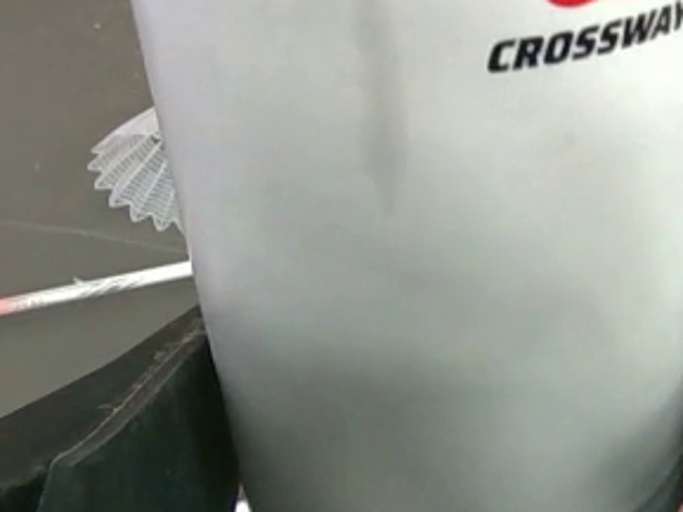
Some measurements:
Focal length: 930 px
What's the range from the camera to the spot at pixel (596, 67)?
8.0 cm.
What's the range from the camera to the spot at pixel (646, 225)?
9.2 cm.
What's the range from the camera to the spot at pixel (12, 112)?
48.8 cm.
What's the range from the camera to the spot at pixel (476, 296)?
9.1 cm.
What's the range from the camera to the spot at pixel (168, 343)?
12.6 cm.
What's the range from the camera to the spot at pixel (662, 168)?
9.0 cm.
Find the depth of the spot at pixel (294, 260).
9.5 cm.
